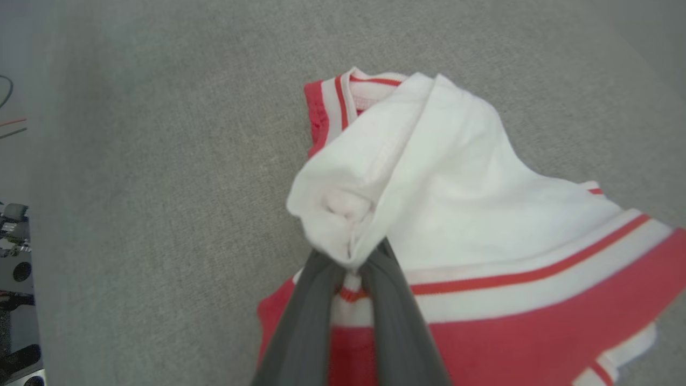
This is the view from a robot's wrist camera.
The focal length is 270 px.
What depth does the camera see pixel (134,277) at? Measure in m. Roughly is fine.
0.13 m, roughly.

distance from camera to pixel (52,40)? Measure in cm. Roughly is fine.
About 19 cm.

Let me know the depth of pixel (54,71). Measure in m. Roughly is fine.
It's about 0.18 m away.

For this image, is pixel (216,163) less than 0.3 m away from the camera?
Yep

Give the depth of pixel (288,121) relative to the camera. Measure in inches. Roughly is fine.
Around 6 in.

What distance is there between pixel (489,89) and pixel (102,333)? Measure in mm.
About 254 mm.

